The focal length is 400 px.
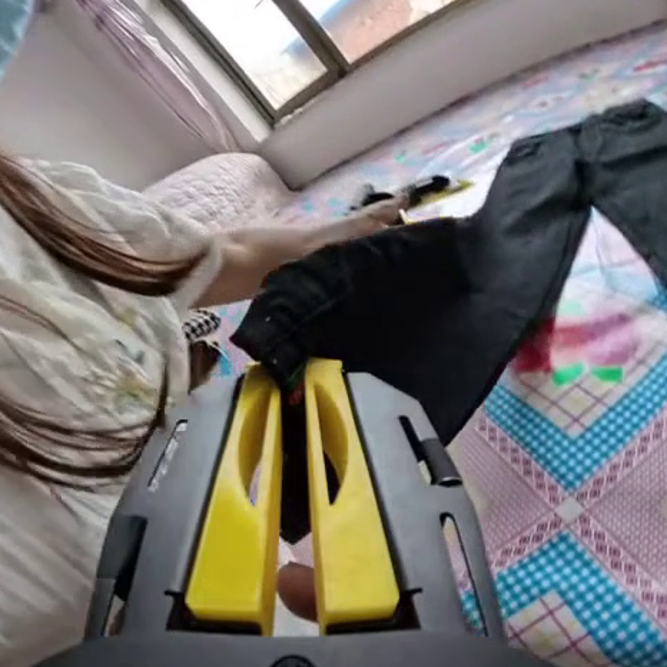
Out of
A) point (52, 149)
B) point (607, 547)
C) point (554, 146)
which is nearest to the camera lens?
point (607, 547)

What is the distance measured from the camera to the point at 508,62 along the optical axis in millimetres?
1389

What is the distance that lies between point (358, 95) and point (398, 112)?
0.200 meters

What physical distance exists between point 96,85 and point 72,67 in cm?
18.7

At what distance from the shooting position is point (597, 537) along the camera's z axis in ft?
0.742

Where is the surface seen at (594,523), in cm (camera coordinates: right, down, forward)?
(18.7, 12.8, 23.5)

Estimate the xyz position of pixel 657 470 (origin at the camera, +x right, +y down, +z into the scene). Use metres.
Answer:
(0.233, 0.090, 0.227)

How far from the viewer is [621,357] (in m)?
0.310

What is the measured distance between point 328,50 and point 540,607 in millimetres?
2238

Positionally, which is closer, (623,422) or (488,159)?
(623,422)

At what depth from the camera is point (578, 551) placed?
227 millimetres

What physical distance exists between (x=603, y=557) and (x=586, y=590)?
0.082 feet

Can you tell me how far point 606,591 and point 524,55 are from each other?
5.979ft

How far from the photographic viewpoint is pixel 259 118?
2118 millimetres

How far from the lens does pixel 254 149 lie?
2.107 metres

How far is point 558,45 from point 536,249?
1439mm

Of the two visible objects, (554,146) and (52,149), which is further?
(52,149)

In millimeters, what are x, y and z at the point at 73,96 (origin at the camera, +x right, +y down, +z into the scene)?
(-1391, -1346, 1764)

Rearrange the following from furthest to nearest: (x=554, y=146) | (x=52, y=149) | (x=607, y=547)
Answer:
1. (x=52, y=149)
2. (x=554, y=146)
3. (x=607, y=547)

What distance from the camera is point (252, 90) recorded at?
2.050 m

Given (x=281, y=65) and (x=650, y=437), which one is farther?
(x=281, y=65)

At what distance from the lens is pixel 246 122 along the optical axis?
6.701 ft

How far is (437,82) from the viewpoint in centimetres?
156.6
